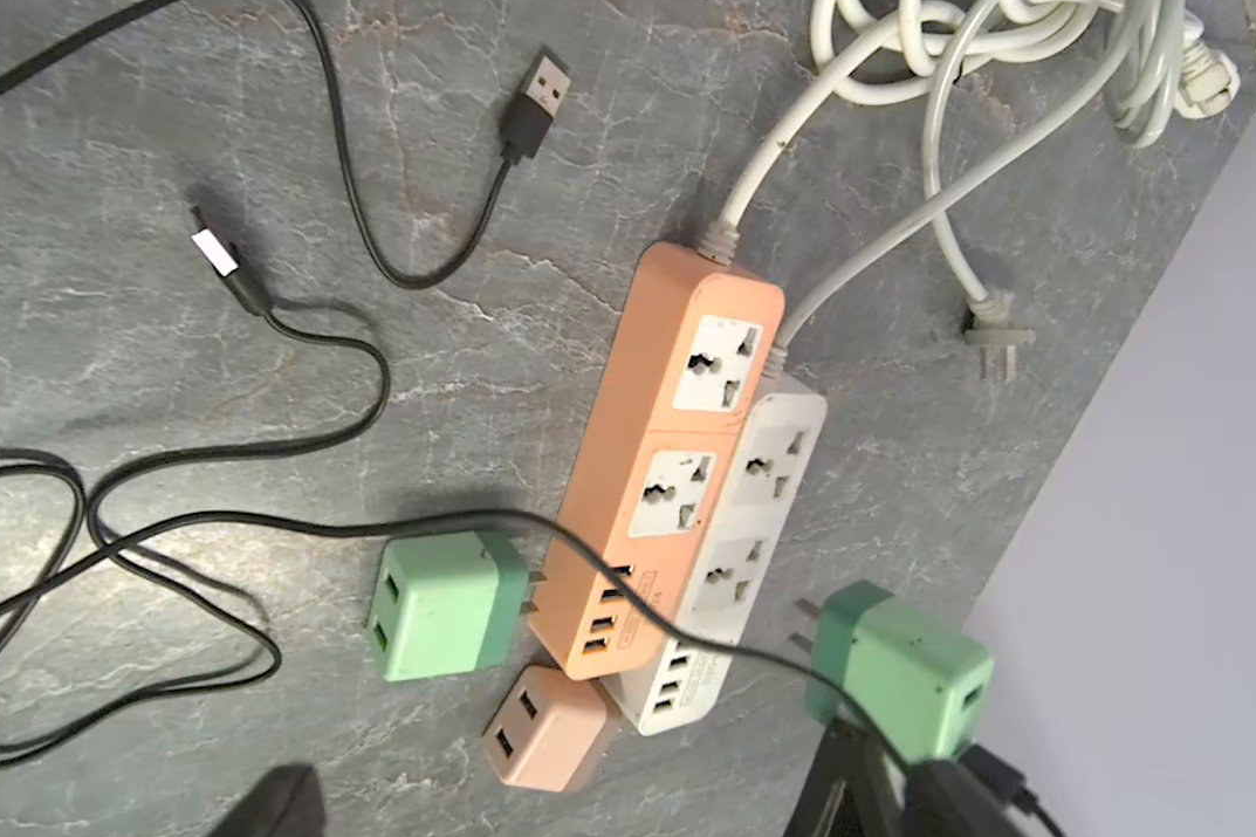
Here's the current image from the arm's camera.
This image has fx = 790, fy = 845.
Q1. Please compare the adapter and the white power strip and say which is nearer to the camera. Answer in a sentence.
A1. When the adapter and the white power strip are compared by distance to the camera, the closer is the adapter.

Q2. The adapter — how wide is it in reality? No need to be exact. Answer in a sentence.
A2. The span of the adapter from edge to edge is 3 centimetres.

